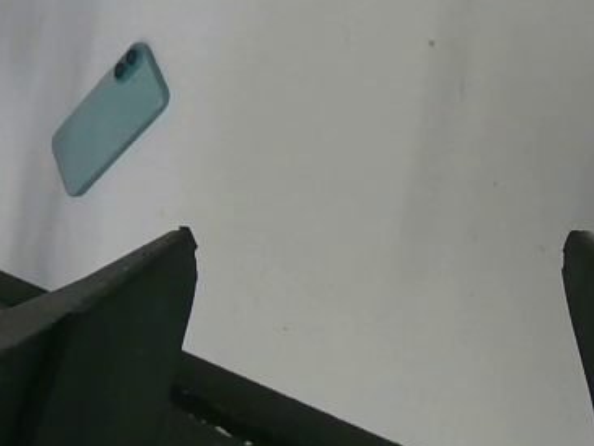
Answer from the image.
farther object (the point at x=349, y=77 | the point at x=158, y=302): point at x=349, y=77
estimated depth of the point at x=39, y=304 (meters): 0.107
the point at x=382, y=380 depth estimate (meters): 0.400
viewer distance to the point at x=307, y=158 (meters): 0.441
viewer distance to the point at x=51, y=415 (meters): 0.092
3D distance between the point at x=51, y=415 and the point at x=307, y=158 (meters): 0.358
